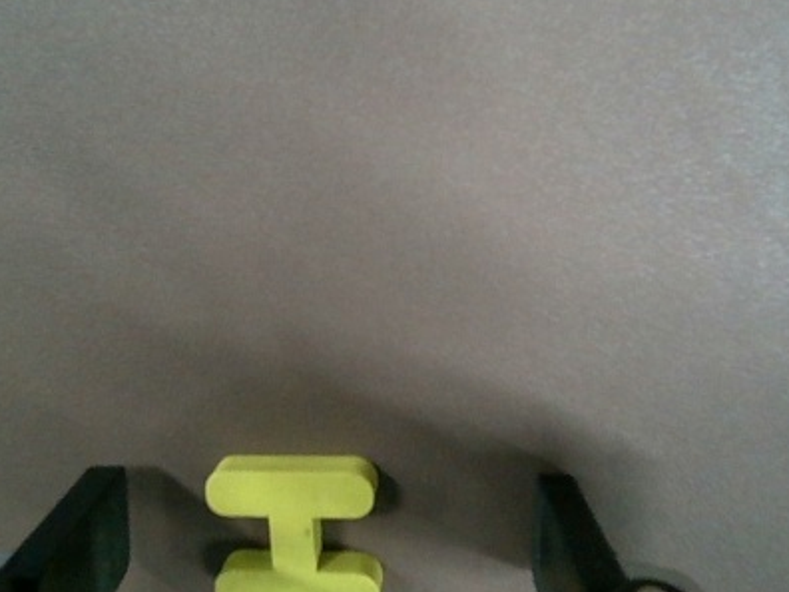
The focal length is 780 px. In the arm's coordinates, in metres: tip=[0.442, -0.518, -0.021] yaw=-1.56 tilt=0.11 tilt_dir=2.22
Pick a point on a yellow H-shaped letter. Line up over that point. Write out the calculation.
Yellow H-shaped letter: at (289, 577)
Spot straight below the gripper: (330, 518)
Error right in the picture ≈ -0.004 m
Error up in the picture ≈ 0.000 m
Picture right, in the arm's axes = (cos(yaw), sin(yaw)) = (cos(-1.56), sin(-1.56)) = (0.011, -1.000)
Picture up, in the arm's axes = (-sin(yaw), cos(yaw)) = (1.000, 0.011)
Move = error right × picture right + error up × picture up = -0.004 × (0.011, -1.000) + 0.000 × (1.000, 0.011) = (0.000, 0.004) m
Goal = tip + move = (0.442, -0.518) + (0.000, 0.004) = (0.442, -0.514) m
Distance to move = √(0.000² + 0.004²) = 0.004 m
Already lined up (within 0.02 m)? 0.004 < 0.02, so yes
